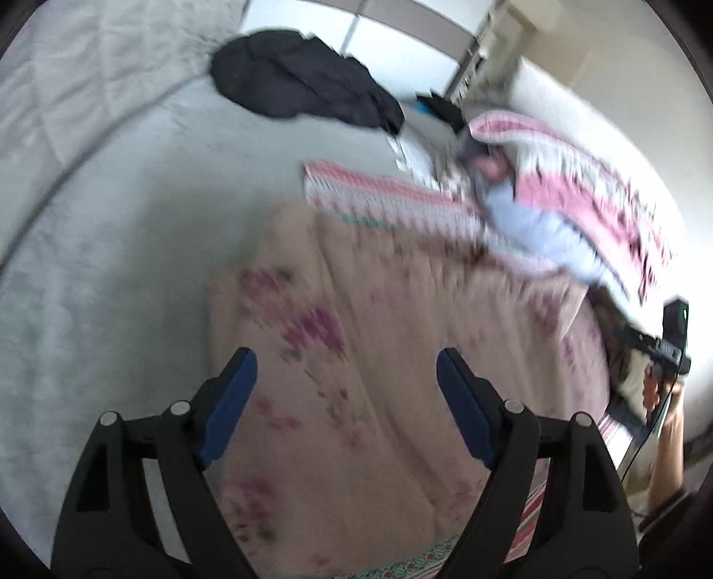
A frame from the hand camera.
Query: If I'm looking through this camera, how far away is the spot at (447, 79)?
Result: 59 inches
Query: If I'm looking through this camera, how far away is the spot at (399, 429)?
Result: 7 inches
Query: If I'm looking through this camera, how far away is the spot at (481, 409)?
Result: 3 inches
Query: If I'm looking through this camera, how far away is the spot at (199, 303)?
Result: 9 inches
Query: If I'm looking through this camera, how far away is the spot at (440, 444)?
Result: 7 inches
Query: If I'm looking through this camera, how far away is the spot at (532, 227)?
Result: 20 inches
